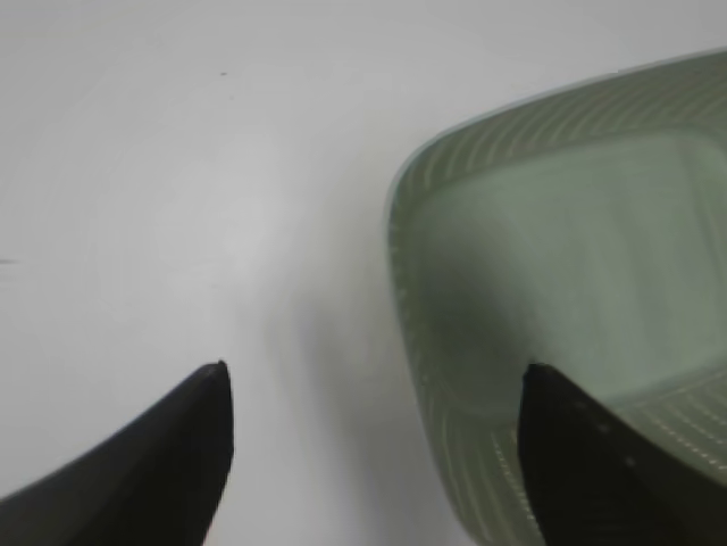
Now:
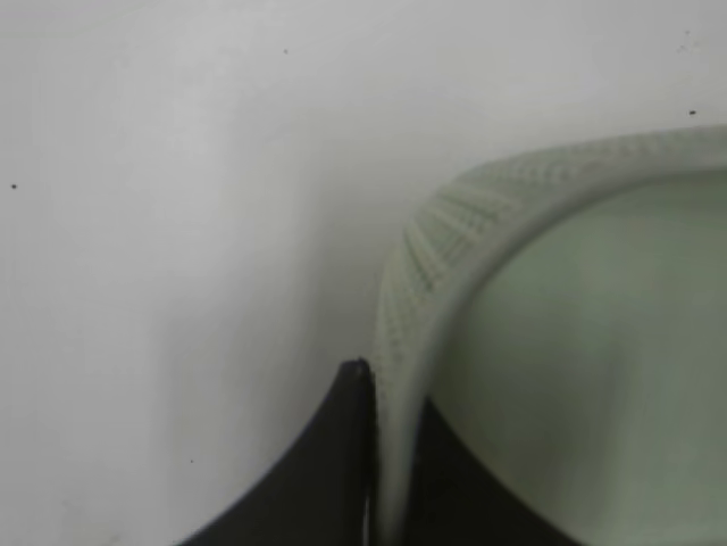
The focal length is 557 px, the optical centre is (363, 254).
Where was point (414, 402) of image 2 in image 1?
on the gripper
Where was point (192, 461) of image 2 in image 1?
out of view
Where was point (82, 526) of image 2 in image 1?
out of view
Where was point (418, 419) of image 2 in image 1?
on the gripper
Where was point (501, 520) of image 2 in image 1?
on the gripper
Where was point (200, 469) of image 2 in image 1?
out of view
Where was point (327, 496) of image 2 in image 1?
on the gripper
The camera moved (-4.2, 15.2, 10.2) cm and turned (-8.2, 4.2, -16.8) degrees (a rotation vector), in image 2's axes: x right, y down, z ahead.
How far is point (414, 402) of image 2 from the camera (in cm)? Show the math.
In image 1: it moves with the camera, so can't triangulate
Depth by eye ~ 9.8 cm
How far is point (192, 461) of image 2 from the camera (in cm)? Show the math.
In image 1: out of view, so can't triangulate
Depth by eye ~ 20.5 cm
